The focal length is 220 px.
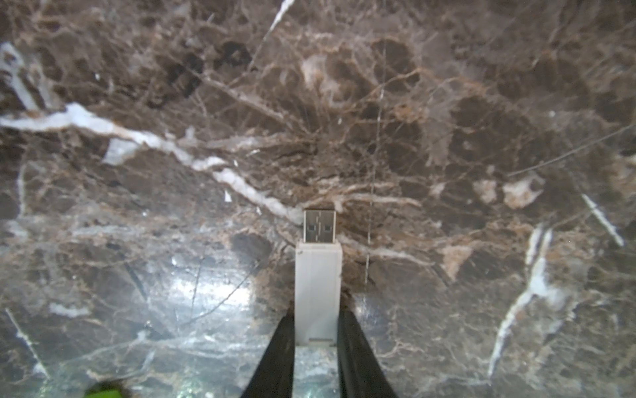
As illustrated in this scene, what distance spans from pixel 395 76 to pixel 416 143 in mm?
24

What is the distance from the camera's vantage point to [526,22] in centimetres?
7.8

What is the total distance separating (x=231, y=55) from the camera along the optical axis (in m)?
0.077

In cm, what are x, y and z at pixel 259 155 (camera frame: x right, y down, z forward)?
(-2.2, -1.5, 8.4)

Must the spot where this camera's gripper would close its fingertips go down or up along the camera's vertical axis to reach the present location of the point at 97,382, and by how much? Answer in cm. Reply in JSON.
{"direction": "down", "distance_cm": 2.7}

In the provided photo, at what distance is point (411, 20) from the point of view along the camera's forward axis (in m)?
0.077

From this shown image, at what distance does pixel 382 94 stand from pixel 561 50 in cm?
6.6

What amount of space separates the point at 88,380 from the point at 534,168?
208 millimetres

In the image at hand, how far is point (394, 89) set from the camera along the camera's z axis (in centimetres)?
8.1

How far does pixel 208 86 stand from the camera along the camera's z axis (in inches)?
3.11

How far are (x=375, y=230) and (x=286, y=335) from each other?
0.049m

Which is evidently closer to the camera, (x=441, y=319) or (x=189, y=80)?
(x=189, y=80)

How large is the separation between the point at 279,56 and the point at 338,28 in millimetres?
22

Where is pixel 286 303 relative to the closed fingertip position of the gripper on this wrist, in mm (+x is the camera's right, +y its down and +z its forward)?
(-14, -8, 0)

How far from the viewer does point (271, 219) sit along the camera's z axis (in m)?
0.089

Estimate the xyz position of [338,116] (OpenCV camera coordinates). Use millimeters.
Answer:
(8, -28, 82)

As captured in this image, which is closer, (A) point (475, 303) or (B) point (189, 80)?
(B) point (189, 80)

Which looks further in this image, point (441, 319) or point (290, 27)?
point (441, 319)

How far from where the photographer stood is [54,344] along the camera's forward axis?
3.76 inches

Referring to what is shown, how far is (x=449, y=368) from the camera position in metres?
0.105

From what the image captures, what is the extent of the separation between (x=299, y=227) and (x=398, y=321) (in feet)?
0.197

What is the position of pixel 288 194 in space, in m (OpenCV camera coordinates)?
(-0.011, -0.001, 0.087)

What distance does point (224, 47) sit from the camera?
77 millimetres

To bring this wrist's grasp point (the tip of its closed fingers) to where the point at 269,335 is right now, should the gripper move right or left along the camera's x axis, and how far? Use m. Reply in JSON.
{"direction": "left", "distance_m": 0.021}

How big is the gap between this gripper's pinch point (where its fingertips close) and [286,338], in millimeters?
22
